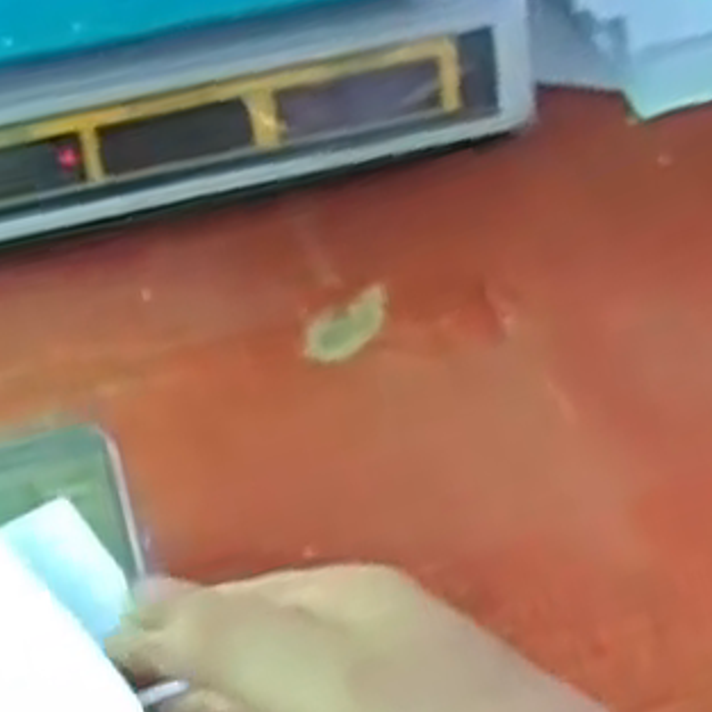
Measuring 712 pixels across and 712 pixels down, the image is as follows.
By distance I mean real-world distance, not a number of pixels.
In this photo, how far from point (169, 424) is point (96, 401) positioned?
3.4cm

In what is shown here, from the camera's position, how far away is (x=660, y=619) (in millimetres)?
558

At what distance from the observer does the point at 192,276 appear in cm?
68.3

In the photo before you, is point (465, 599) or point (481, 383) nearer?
point (465, 599)

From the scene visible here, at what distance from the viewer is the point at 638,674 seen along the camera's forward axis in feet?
1.791

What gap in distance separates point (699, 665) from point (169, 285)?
0.283 m

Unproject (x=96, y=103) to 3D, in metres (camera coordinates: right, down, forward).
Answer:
(-0.107, -0.104, 0.649)

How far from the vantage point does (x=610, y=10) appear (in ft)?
2.434

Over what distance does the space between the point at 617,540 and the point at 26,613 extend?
0.251m

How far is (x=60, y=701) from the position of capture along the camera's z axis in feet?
1.270

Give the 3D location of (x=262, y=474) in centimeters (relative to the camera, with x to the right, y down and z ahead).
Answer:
(-3.7, 4.8, 61.5)

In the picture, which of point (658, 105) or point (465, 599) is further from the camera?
point (658, 105)

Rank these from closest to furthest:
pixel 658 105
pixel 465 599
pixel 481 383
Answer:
pixel 465 599 < pixel 481 383 < pixel 658 105

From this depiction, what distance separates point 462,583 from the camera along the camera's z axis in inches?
22.53

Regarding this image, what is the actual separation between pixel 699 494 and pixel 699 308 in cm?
9.6

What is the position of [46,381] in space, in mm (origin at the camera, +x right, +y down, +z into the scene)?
(-131, 11, 652)

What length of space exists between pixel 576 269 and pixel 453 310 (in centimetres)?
5.8

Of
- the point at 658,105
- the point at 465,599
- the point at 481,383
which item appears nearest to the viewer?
the point at 465,599

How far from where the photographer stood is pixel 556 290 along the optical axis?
2.181 feet

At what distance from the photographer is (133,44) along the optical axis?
644mm

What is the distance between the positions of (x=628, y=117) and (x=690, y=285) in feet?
0.396

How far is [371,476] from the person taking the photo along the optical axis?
23.93 inches

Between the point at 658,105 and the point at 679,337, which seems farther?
the point at 658,105
